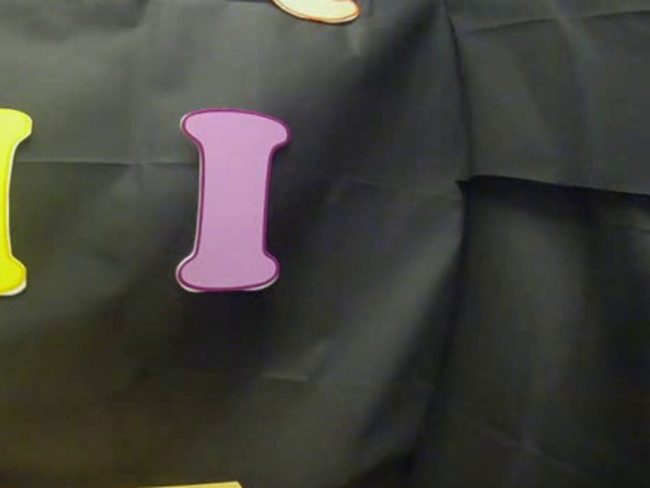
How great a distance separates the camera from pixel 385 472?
0.90m

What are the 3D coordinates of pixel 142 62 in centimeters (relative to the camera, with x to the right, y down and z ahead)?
(-27.9, -38.3, 74.0)

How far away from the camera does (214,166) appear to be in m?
0.76

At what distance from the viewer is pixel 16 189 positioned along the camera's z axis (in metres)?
0.61

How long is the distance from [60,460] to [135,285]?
36.9cm

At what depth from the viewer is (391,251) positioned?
0.92m

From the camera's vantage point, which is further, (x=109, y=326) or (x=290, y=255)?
(x=290, y=255)

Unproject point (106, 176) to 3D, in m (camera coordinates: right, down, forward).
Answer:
(-0.330, -0.135, 0.682)

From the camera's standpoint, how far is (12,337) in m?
0.58

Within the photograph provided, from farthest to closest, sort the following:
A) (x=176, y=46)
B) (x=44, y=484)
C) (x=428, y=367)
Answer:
(x=428, y=367), (x=176, y=46), (x=44, y=484)

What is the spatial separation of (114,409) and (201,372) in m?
0.17

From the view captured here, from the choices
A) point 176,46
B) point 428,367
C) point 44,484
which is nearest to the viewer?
point 44,484

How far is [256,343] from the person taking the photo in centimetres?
79.0

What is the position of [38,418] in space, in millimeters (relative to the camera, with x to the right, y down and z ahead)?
(-451, 305, 593)

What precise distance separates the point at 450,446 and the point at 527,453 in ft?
0.59

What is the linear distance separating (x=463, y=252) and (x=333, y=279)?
293mm

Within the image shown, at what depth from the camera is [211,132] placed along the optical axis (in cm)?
76.5

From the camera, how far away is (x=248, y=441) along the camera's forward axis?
0.78 metres

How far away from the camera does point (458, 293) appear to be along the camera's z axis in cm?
92.7

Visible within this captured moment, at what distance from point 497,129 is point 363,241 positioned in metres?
0.41

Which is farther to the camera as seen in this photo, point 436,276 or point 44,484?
point 436,276

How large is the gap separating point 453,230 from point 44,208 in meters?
0.76

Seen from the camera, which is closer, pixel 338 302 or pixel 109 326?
pixel 109 326
